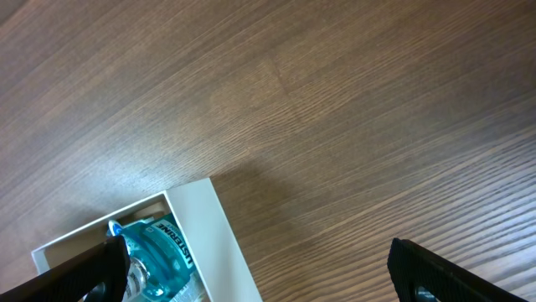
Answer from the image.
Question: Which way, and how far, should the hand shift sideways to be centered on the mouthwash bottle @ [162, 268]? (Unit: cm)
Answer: 8.9 cm to the left

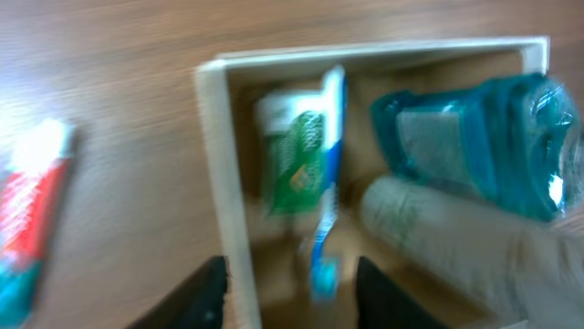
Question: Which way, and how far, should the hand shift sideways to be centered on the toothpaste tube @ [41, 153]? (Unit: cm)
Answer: 16.3 cm to the left

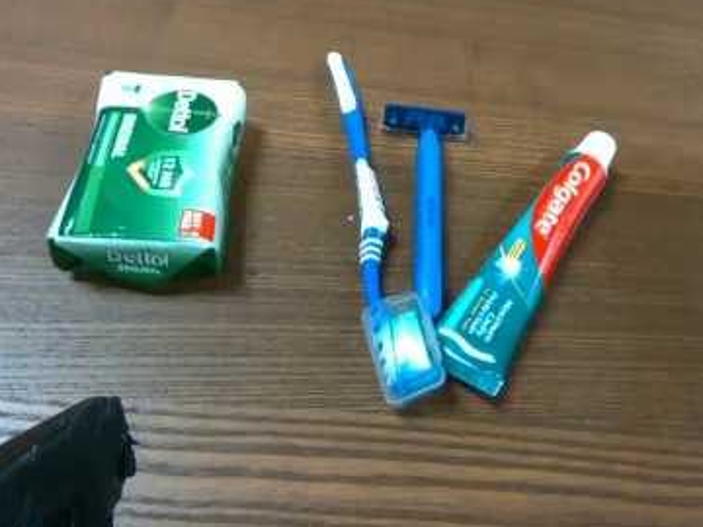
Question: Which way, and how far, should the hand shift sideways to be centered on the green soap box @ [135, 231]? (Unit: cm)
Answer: 10.2 cm to the left

